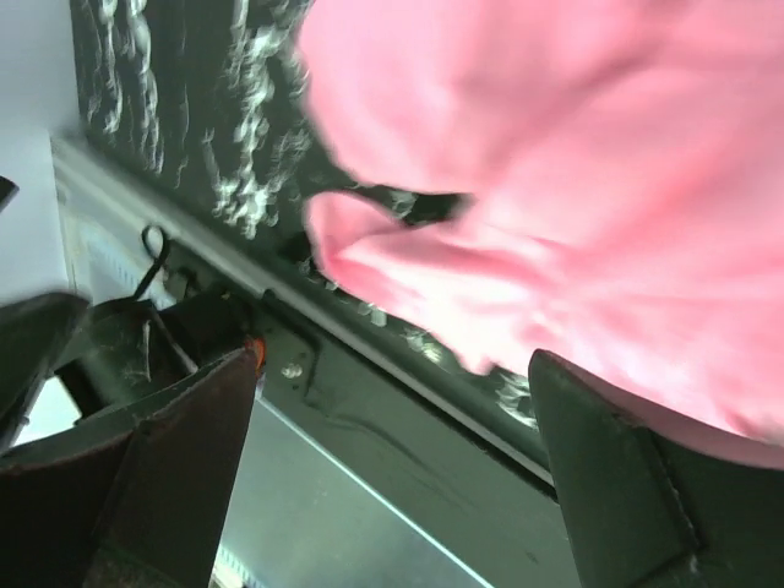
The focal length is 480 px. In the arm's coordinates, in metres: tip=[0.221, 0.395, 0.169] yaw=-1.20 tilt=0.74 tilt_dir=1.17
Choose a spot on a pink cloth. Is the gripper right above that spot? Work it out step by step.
Pink cloth: pixel (608, 131)
Going straight down, the gripper lands at: (526, 261)
Gap right in the image ≈ 0.031 m
Gap up in the image ≈ 0.063 m
Image right, in the arm's axes = (cos(yaw), sin(yaw)) = (cos(-1.20), sin(-1.20)) = (0.362, -0.932)
Image up, in the arm's axes = (-sin(yaw), cos(yaw)) = (0.932, 0.362)
Move = gap right * image right + gap up * image up = 0.031 * (0.362, -0.932) + 0.063 * (0.932, 0.362) = (0.070, -0.006) m
Goal = tip + move = (0.221, 0.395) + (0.070, -0.006) = (0.291, 0.389) m
Length of the move = sqrt(0.070^2 + (-0.006)^2) = 0.070 m
Lined up (within 0.02 m)? 0.070 >= 0.02, so no
